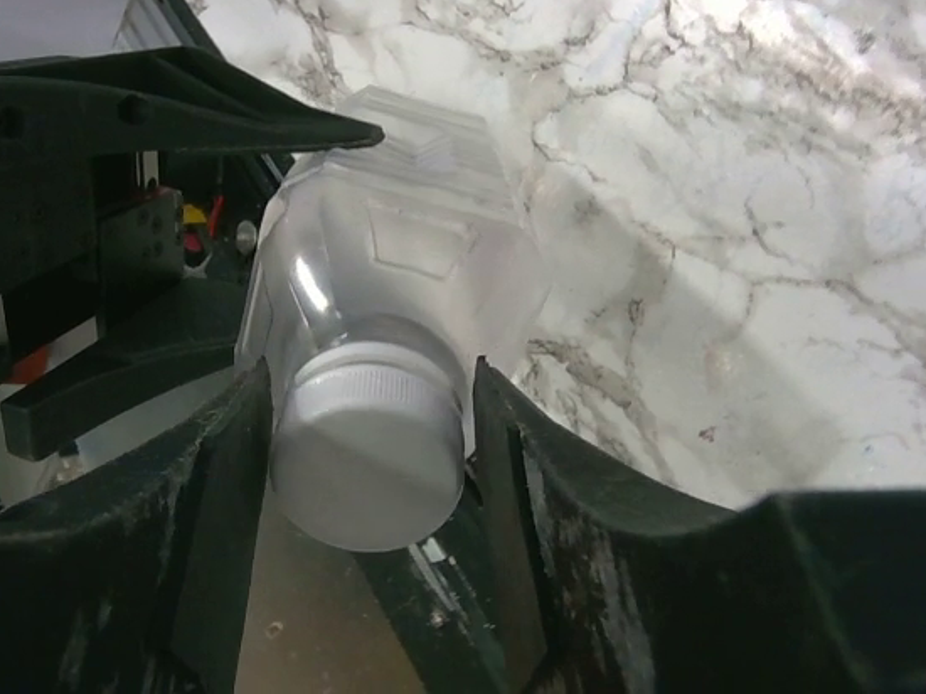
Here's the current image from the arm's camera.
[request] At what distance from the camera does the white cap @ column 367, row 442 appear? Reply in plain English.
[reply] Somewhere near 5 inches.
[request] Tell me if the tool tip is pointed at the bottle @ column 401, row 272 with no more than 1 inch of miss. (Y/N)
[reply] Y
